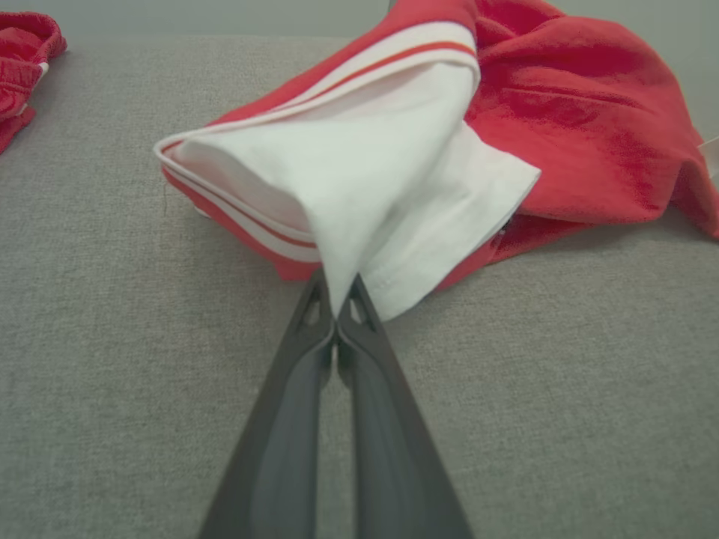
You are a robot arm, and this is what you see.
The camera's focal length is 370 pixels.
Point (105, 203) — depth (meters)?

0.167 meters

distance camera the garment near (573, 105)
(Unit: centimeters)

18.8 centimeters

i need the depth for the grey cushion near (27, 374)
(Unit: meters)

0.119 meters

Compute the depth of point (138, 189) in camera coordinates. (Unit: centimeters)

17.6 centimeters

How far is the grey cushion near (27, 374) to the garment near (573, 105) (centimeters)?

26.6 centimeters

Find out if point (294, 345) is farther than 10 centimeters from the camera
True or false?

False

